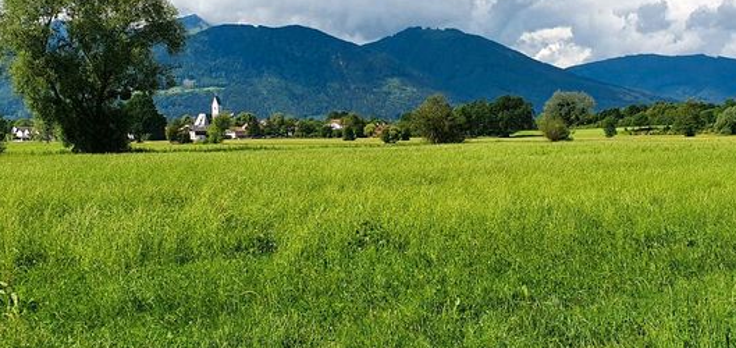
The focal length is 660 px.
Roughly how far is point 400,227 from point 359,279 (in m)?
2.28

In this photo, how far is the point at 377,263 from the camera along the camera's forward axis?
385 inches

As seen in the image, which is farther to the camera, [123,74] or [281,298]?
[123,74]

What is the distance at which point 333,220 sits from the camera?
11.7 m

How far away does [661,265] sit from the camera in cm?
945

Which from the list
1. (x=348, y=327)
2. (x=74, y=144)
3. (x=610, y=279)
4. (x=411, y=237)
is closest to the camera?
(x=348, y=327)

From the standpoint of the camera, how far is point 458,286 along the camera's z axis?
8.70m

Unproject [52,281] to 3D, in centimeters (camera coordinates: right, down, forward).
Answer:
(-402, 140, 898)

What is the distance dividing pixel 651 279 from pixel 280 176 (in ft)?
44.8

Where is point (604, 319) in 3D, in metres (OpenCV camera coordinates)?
(2.68, 1.65, 7.17)

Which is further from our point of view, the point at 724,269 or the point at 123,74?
the point at 123,74

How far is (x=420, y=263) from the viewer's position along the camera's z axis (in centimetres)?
969

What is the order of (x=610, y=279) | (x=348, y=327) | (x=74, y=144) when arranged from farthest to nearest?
(x=74, y=144) → (x=610, y=279) → (x=348, y=327)

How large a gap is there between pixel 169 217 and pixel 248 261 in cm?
297

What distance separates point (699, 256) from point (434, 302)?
4.69 m

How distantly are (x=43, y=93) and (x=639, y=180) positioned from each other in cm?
4507

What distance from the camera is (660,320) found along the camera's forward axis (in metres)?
6.86

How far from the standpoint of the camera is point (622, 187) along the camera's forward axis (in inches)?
638

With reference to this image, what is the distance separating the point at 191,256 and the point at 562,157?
23442 millimetres

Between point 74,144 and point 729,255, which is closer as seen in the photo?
point 729,255

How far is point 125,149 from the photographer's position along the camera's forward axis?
55.4 m

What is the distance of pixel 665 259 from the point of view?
9.70m

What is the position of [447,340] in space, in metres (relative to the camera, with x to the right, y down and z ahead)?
(0.85, 1.78, 6.93)
